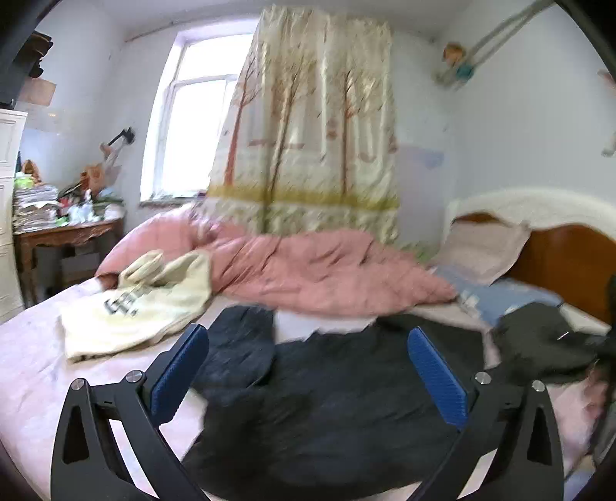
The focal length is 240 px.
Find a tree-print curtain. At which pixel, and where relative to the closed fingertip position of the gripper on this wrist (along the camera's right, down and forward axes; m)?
[315, 123], offset (0.054, -0.812, 1.091)

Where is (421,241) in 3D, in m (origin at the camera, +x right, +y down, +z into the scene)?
(0.826, -0.113, 1.555)

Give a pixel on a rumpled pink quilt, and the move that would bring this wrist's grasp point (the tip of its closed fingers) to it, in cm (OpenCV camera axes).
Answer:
[308,266], offset (0.6, -0.2, 75.1)

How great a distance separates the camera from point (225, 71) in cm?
137.7

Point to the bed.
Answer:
(34, 370)

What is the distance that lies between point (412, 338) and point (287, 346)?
0.43 m

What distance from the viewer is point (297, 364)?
43.5cm

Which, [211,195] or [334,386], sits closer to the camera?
[334,386]

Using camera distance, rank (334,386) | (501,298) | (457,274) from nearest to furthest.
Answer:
(334,386), (501,298), (457,274)

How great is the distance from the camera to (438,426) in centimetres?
24.7

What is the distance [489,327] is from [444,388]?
785 mm

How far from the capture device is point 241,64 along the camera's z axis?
1.37m

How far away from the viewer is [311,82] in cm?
118.3

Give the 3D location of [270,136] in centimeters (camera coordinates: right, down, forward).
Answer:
(-21.5, -72.4, 128.1)

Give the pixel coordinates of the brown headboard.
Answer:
[569, 262]

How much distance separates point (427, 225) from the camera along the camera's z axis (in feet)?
5.03

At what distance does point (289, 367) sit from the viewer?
424 mm

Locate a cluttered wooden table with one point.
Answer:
[66,230]

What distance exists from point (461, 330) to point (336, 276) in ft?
1.51

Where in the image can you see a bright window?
(192, 100)

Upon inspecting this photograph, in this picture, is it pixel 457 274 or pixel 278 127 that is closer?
pixel 457 274

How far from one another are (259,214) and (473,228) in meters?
1.26

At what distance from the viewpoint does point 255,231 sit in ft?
4.37
